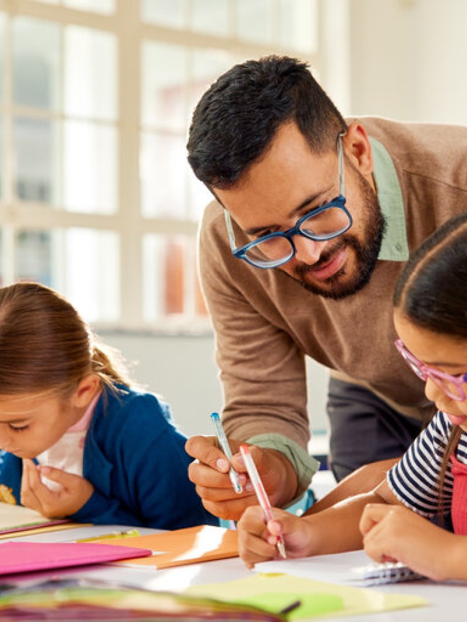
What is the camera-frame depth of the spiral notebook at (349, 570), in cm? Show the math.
Edges: (262, 563), (420, 580)
True size across the view ≈ 16.0 cm
Size in pixels = sqrt((420 - 262)^2 + (580 - 563)^2) = 159 px
Focal length ≈ 1070 px
Distance from the camera = focal length * true size / size in pixels = 1070 * 16.0 / 159 = 107.7 cm
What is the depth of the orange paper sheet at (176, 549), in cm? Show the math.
Edges: (113, 544), (233, 529)
True size across the view ≈ 14.3 cm
Size in pixels = sqrt((233 - 113)^2 + (544 - 529)^2) = 121 px
Distance from the camera = focal length * true size / size in pixels = 1070 * 14.3 / 121 = 126.5 cm
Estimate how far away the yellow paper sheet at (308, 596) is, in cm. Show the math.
Edges: (186, 591), (425, 604)
True size across the view ≈ 20.9 cm
Size in pixels = sqrt((425 - 186)^2 + (604 - 591)^2) = 239 px
Distance from the camera = focal length * true size / size in pixels = 1070 * 20.9 / 239 = 93.6 cm
